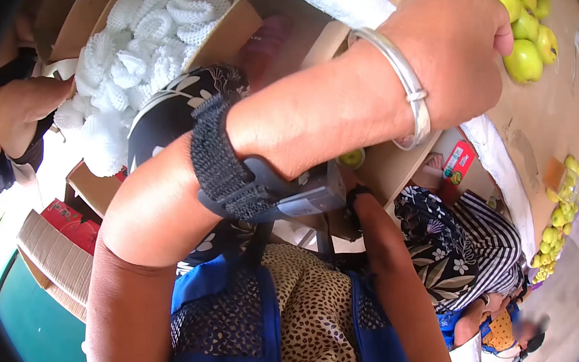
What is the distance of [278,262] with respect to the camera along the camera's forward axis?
30.5 cm

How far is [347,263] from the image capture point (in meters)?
0.380

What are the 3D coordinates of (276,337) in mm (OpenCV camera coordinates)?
(-13, 134, 150)

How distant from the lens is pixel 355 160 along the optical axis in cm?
58.2

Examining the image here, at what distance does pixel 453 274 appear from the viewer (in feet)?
0.882

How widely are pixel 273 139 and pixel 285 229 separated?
0.736 meters

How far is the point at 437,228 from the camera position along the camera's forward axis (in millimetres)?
344

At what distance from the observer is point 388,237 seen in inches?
12.26

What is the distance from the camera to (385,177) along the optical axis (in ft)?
1.542

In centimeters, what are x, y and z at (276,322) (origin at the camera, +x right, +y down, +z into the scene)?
(-1.3, 12.3, 15.9)

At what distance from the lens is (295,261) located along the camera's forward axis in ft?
1.036

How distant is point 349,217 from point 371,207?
11.2 cm

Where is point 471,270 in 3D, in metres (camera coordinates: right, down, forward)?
(0.316, 0.160, 0.256)

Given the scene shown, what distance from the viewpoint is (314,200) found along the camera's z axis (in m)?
0.122
